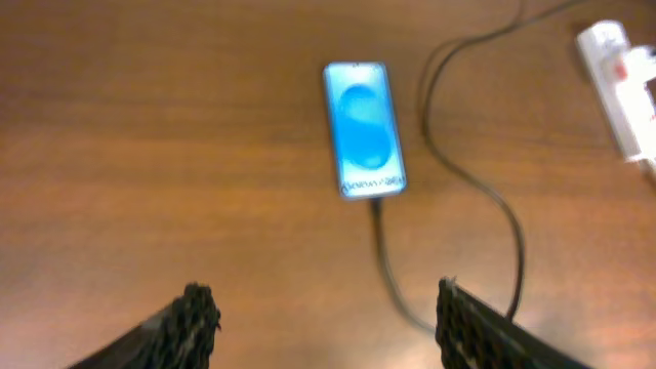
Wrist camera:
Projected onto the approach axis, the distance from the fingertips to the phone at [363, 122] comes to 0.30 metres.
To be in line with the phone at [363, 122], the fingertips should slide 0.04 metres to the right.
